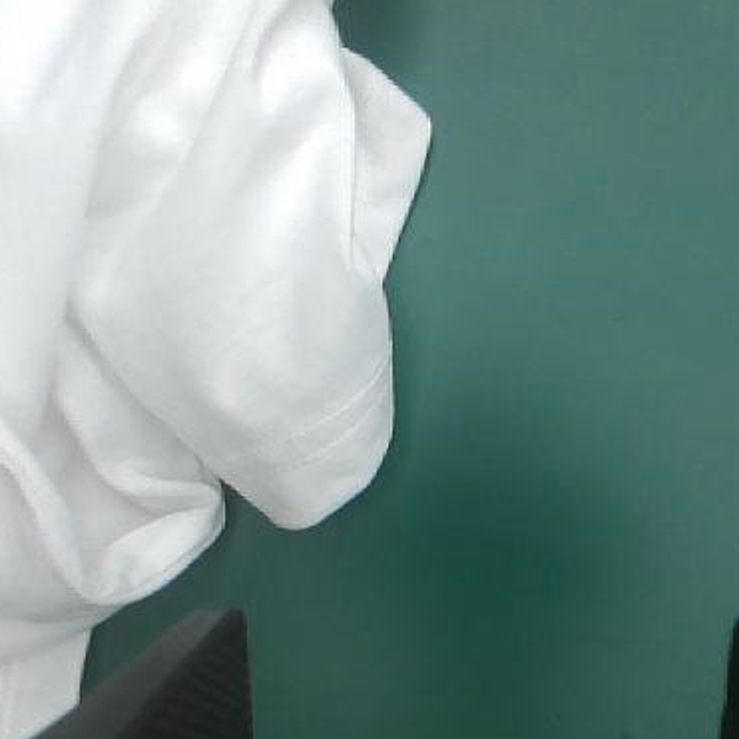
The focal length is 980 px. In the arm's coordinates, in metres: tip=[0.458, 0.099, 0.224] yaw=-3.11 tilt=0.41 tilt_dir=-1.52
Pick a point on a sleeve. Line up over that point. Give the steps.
Sleeve: pixel (238, 307)
Going straight down, the gripper lands at: (482, 574)
Error right in the picture ≈ -0.060 m
Error up in the picture ≈ 0.064 m
Picture right, in the arm's axes = (cos(yaw), sin(yaw)) = (cos(-3.11), sin(-3.11)) = (-1.000, -0.032)
Picture up, in the arm's axes = (-sin(yaw), cos(yaw)) = (0.032, -1.000)
Move = error right × picture right + error up × picture up = -0.060 × (-1.000, -0.032) + 0.064 × (0.032, -1.000) = (0.062, -0.062) m
New position = tip + move = (0.458, 0.099) + (0.062, -0.062) = (0.520, 0.037) m
Length of the move = √(0.062² + (-0.062)²) = 0.088 m
Already lined up (within 0.02 m)? 0.088 ≥ 0.02, so no
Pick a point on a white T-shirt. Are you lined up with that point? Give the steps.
White T-shirt: pixel (124, 204)
Going straight down, the gripper lands at: (482, 574)
Error right in the picture ≈ -0.087 m
Error up in the picture ≈ 0.088 m
Picture right, in the arm's axes = (cos(yaw), sin(yaw)) = (cos(-3.11), sin(-3.11)) = (-1.000, -0.032)
Picture up, in the arm's axes = (-sin(yaw), cos(yaw)) = (0.032, -1.000)
Move = error right × picture right + error up × picture up = -0.087 × (-1.000, -0.032) + 0.088 × (0.032, -1.000) = (0.090, -0.085) m
New position = tip + move = (0.458, 0.099) + (0.090, -0.085) = (0.548, 0.014) m
Length of the move = √(0.090² + (-0.085)²) = 0.124 m
Lined up (within 0.02 m)? 0.124 ≥ 0.02, so no
